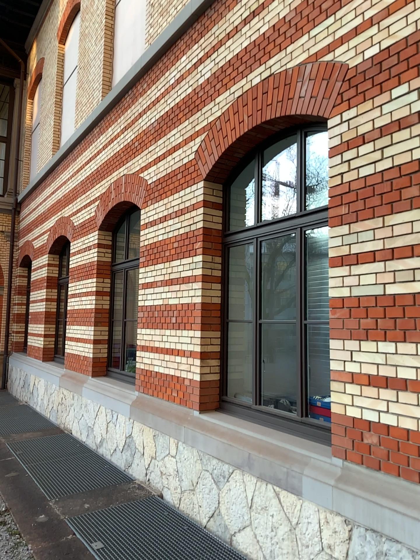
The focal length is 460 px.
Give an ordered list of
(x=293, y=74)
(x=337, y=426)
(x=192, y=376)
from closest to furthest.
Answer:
(x=337, y=426)
(x=293, y=74)
(x=192, y=376)

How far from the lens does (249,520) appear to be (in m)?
3.57

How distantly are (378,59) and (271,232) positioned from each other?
168 centimetres

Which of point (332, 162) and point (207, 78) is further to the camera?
point (207, 78)

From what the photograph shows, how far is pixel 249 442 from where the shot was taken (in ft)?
12.2

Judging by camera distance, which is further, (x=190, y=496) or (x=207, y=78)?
(x=207, y=78)

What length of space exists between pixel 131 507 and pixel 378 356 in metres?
2.88

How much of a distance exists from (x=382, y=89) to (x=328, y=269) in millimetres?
1201

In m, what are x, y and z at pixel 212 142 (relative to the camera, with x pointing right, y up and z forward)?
(0.03, 1.33, 4.68)

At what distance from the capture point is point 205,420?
4355 mm

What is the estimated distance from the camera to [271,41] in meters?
4.00

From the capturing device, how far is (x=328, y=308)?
3.19 metres

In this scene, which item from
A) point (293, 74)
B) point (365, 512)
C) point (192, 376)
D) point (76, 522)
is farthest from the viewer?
point (192, 376)

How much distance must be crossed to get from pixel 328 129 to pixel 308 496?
102 inches

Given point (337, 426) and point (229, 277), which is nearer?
point (337, 426)

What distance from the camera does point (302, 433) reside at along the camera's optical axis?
11.9 ft

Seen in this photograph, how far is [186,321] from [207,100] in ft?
7.59

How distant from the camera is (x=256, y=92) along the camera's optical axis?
4.13m

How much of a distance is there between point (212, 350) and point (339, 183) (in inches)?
87.2

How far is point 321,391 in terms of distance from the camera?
381cm

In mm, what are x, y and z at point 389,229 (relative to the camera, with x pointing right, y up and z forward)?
(1098, 269, 2818)

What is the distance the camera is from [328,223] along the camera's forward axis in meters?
3.25

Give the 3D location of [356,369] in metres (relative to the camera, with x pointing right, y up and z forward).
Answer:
(0.95, -0.61, 2.97)
